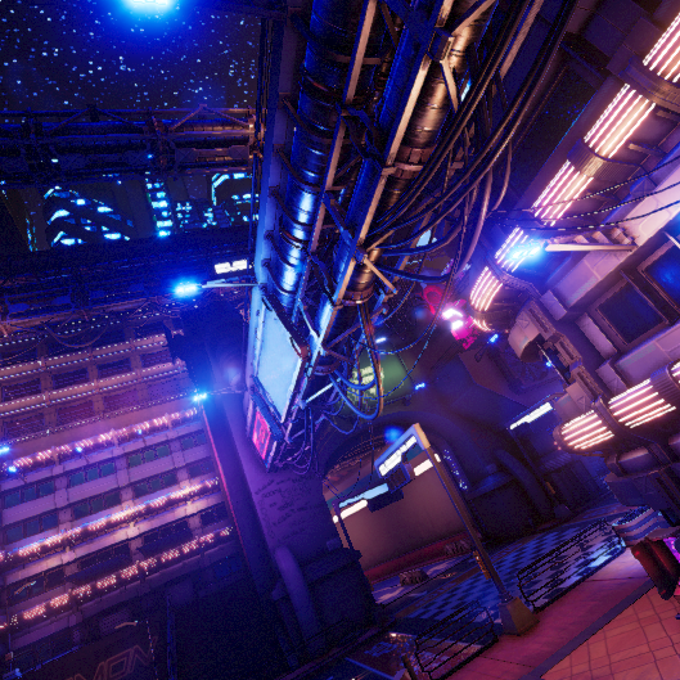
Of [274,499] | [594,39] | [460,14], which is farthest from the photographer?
[274,499]

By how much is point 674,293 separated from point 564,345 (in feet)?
8.02

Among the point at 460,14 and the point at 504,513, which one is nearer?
the point at 460,14

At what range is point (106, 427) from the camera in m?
41.6

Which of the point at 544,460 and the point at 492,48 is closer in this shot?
the point at 492,48

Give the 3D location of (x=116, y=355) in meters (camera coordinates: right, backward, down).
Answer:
(-28.53, -52.47, 1.95)

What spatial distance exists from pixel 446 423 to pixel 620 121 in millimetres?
30007

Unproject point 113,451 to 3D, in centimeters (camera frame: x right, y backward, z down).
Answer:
(-2176, -3959, 1075)

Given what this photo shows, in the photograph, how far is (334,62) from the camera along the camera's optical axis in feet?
30.8

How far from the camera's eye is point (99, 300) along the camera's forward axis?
164 ft

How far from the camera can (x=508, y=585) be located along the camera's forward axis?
19.7 meters

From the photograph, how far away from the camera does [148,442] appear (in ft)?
134

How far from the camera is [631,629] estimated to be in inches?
392

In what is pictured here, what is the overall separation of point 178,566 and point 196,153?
3387cm

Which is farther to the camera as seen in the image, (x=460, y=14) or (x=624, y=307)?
(x=624, y=307)

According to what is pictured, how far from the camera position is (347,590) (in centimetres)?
2614

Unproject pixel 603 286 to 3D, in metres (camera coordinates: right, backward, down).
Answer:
(6.23, -9.72, -1.28)

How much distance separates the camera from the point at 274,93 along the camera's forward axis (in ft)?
37.0

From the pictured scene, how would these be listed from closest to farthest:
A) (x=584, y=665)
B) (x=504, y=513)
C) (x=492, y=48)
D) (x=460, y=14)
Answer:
(x=492, y=48), (x=460, y=14), (x=584, y=665), (x=504, y=513)

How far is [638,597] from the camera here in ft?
37.4

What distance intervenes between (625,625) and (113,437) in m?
41.6

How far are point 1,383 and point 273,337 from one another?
4832 centimetres

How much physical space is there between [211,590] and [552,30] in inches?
1649
